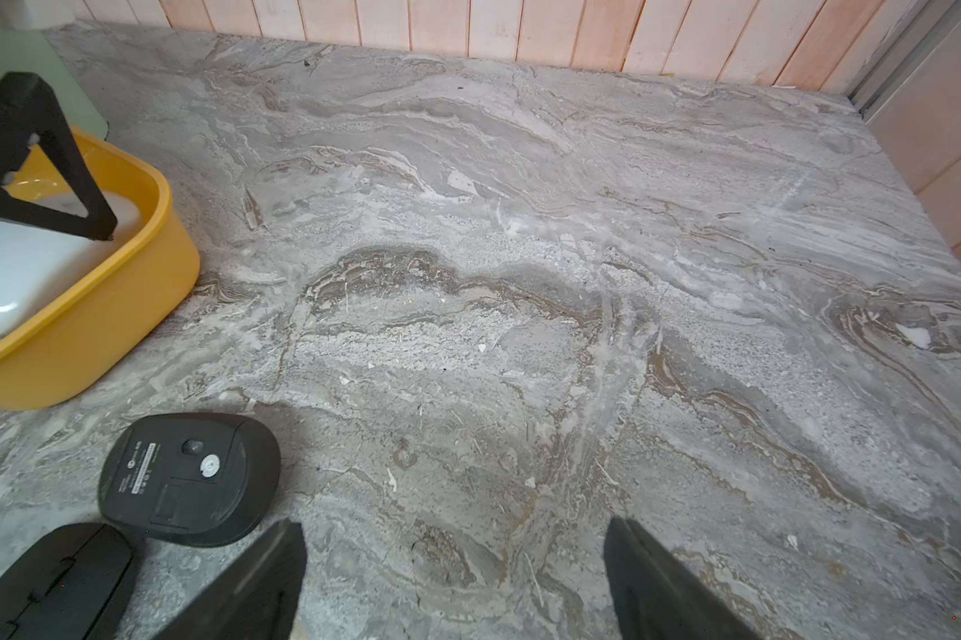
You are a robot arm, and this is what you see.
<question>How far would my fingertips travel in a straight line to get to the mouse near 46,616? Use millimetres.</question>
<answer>Approximately 213mm.</answer>
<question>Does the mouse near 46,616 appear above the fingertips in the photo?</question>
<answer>No.</answer>
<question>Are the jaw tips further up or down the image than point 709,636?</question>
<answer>Up.</answer>
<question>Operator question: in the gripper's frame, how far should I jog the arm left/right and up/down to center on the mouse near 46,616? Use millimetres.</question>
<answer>Left: 185mm, down: 99mm.</answer>
